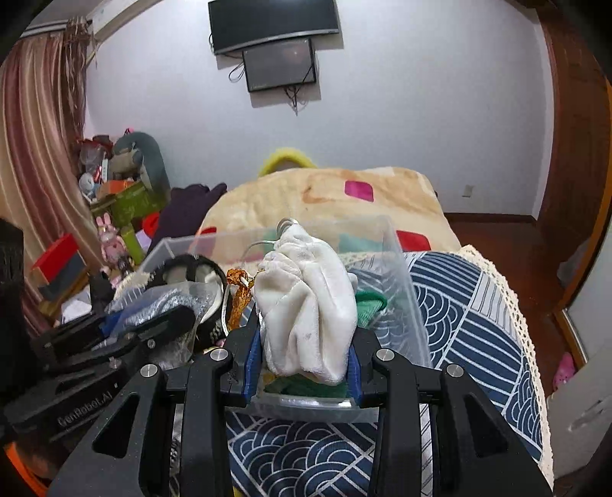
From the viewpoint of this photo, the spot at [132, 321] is 12.7 centimeters away.
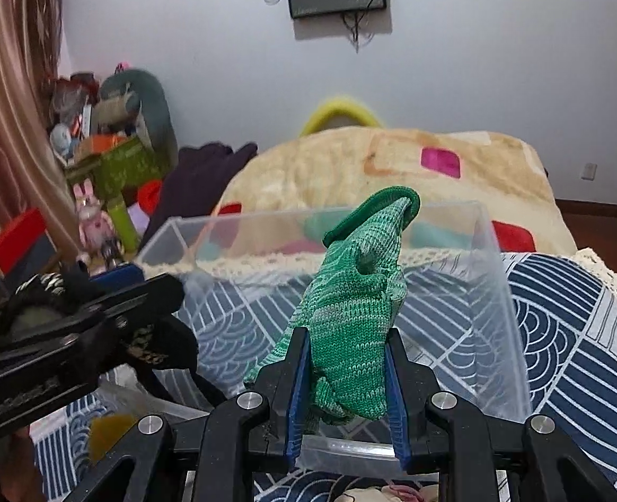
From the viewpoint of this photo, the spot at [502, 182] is 57.1 centimeters away.
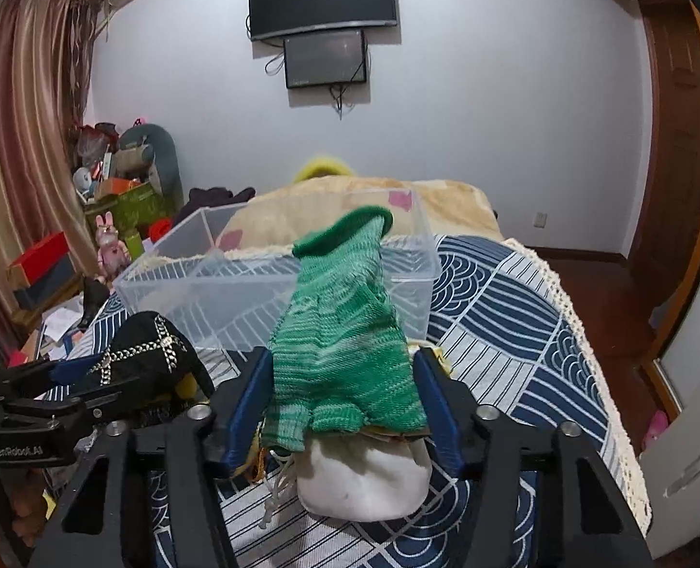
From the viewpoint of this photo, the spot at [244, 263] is 34.8 centimeters away.
